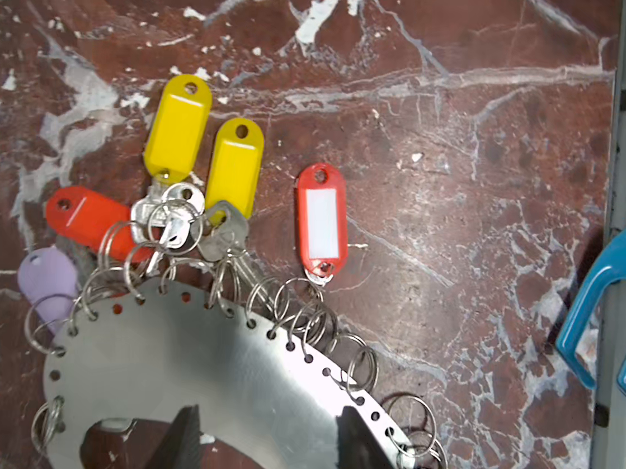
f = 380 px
Looking through the camera, which side of the lilac key @ <45, 273> does the red key @ <321, 184> not sit on, left or right?
1) left
2) right
1) left

In a mirror-image copy of this picture, where would the red key @ <321, 184> be relative to the lilac key @ <45, 273>: right or left?
1) right
2) left
2) left

If the image is covered over from the top downward, is the lilac key @ <45, 273> hidden before the red key @ <321, 184>?
1) no
2) yes
1) no

